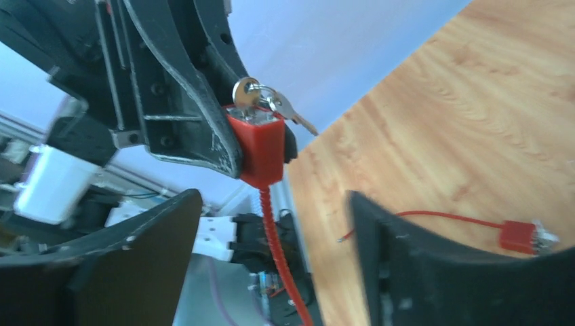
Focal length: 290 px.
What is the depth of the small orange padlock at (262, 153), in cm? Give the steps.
True span ≈ 3.4 cm
Endpoints: (253, 108), (269, 184)
Span in pixels = √((269 - 253)² + (184 - 108)²) = 78 px
Depth = focal length · true span / span in pixels = 290 · 3.4 / 78 = 12.6 cm
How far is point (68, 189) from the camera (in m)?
0.345
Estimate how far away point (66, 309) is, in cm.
6.2
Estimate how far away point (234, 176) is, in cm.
12.6
